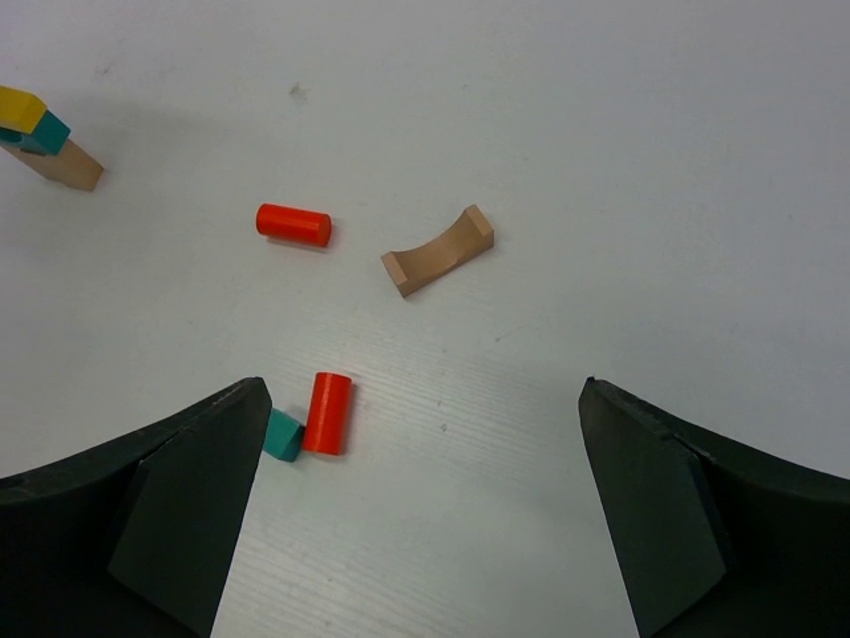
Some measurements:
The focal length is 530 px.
Operator: Locate the red cylinder relative to the gripper fingertips. Express the answer as x, y, z in inches on the camera axes x right, y down, z forward.
Robot: [-2.3, 1.5, 6.9]
Operator: If the gripper's fingertips are the origin and the axes are the camera's (x right, y down, z forward), what are the tan arch's coordinates in inches?
Robot: [0.5, -2.6, 8.5]
